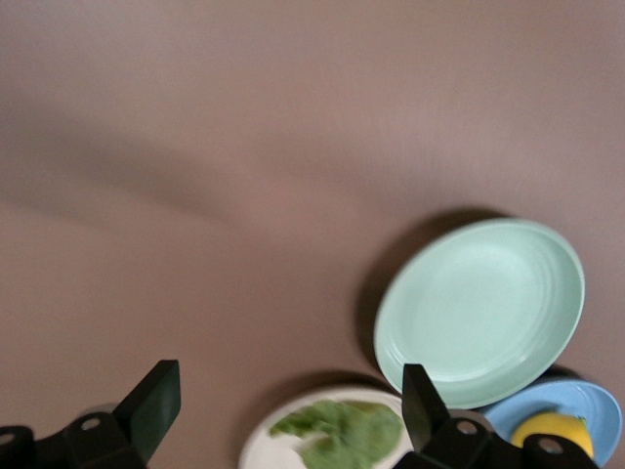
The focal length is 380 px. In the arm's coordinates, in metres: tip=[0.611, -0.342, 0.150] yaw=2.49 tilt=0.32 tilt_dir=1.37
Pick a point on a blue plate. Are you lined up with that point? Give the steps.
Blue plate: at (578, 398)
Spot straight below the gripper: (274, 245)
Offset right in the image ≈ 0.323 m
Offset up in the image ≈ -0.203 m
Image right, in the arm's axes = (cos(yaw), sin(yaw)) = (cos(2.49), sin(2.49)) = (-0.795, 0.606)
Image up, in the arm's axes = (-sin(yaw), cos(yaw)) = (-0.606, -0.795)
Move = offset right × image right + offset up × image up = 0.323 × (-0.795, 0.606) + (-0.203) × (-0.606, -0.795) = (-0.134, 0.357) m
Target = tip + move = (0.611, -0.342) + (-0.134, 0.357) = (0.477, 0.015) m
Length of the move = √((-0.134)² + 0.357²) = 0.381 m
Lined up (within 0.02 m)? 0.381 ≥ 0.02, so no
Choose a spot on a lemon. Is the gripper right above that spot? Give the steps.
Lemon: at (569, 427)
Spot straight below the gripper: (274, 245)
Offset right in the image ≈ 0.297 m
Offset up in the image ≈ -0.218 m
Image right, in the arm's axes = (cos(yaw), sin(yaw)) = (cos(2.49), sin(2.49)) = (-0.795, 0.606)
Image up, in the arm's axes = (-sin(yaw), cos(yaw)) = (-0.606, -0.795)
Move = offset right × image right + offset up × image up = 0.297 × (-0.795, 0.606) + (-0.218) × (-0.606, -0.795) = (-0.104, 0.353) m
Target = tip + move = (0.611, -0.342) + (-0.104, 0.353) = (0.507, 0.011) m
Length of the move = √((-0.104)² + 0.353²) = 0.368 m
Lined up (within 0.02 m)? 0.368 ≥ 0.02, so no
